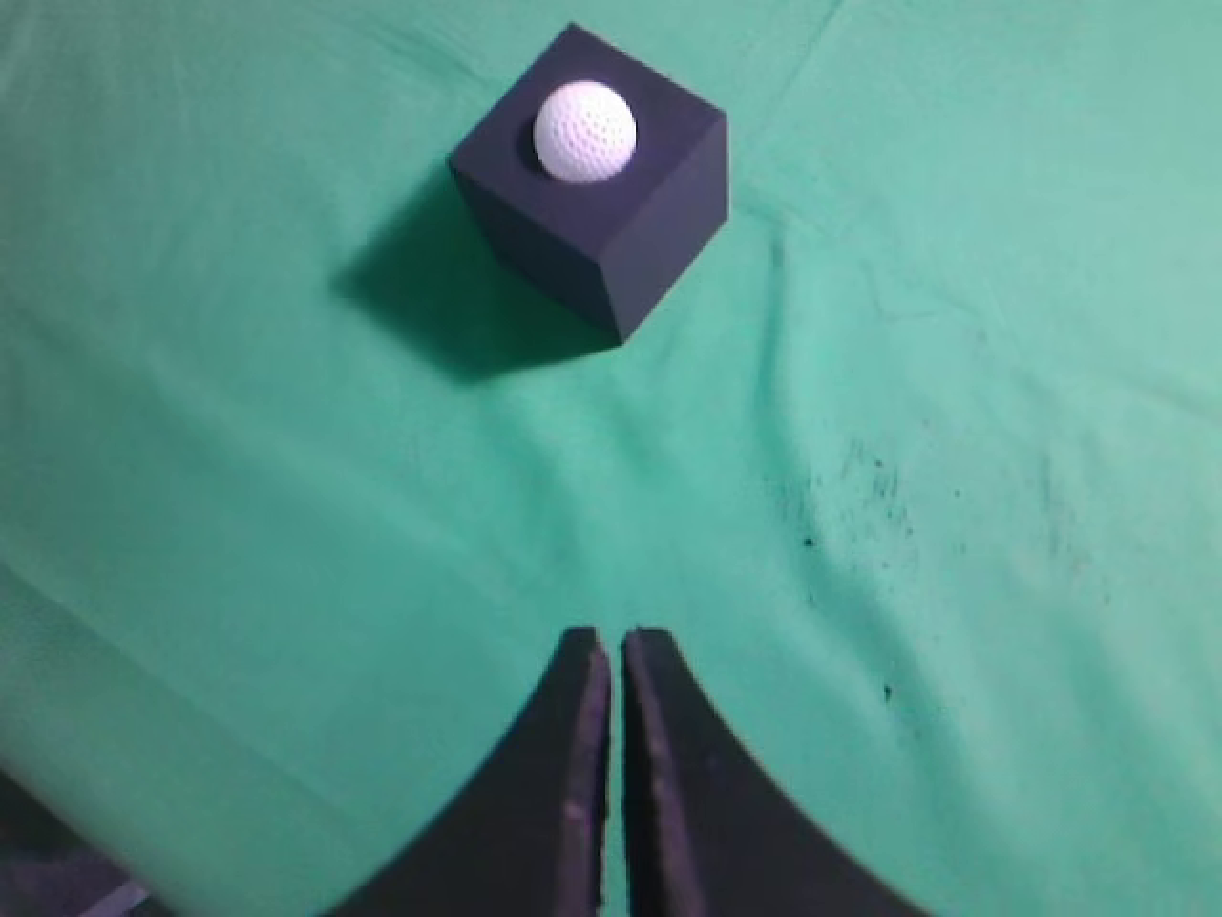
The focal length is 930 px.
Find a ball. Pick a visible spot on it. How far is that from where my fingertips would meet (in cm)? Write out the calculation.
Where the fingertips would meet: pixel (606, 620), depth ≈ 12.1 cm
Ball: pixel (585, 132), depth ≈ 35.6 cm
Forward = object depth − fingertip depth = 35.6 − 12.1 = 23.5 cm
Right of the fingertips ≈ -1.0 cm
Down from the fingertips ≈ -13.6 cm
Distance = √(forward² + right² + down²) = √(23.5² + (-1.0)² + (-13.6)²) = 27.2 cm
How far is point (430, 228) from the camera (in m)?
0.463
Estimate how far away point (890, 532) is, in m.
0.385
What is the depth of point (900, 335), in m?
0.414
